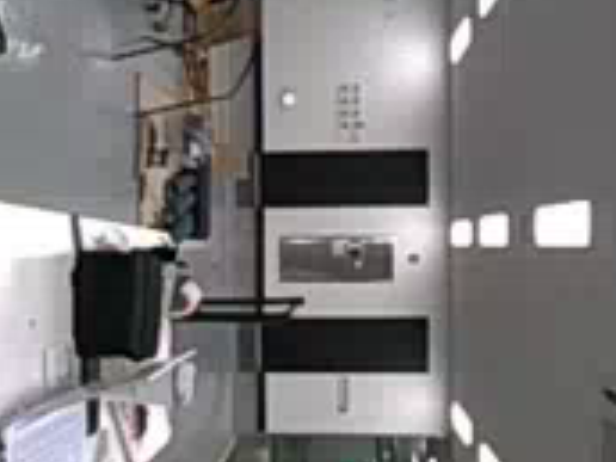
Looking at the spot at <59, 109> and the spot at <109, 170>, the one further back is the spot at <109, 170>.
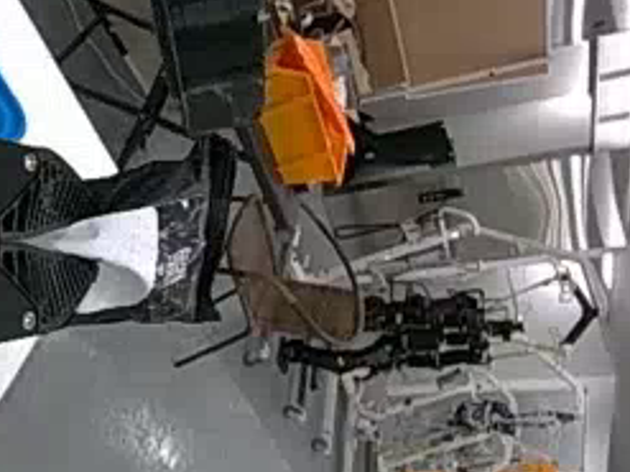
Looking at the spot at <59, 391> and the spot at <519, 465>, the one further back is the spot at <519, 465>.
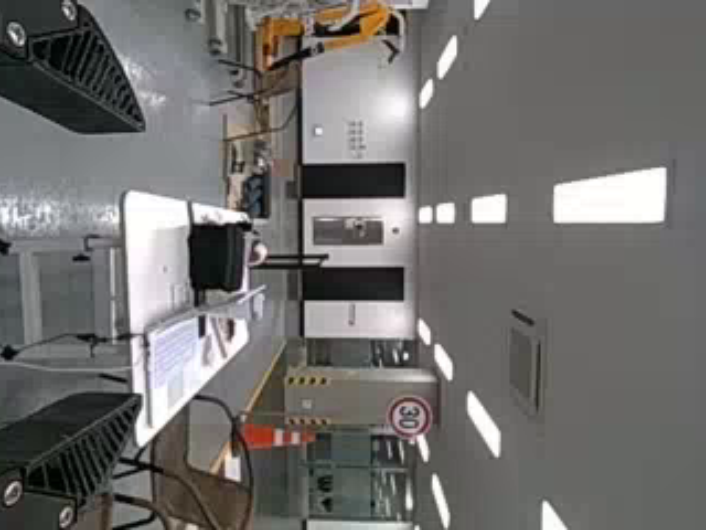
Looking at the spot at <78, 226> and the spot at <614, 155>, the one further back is the spot at <614, 155>.
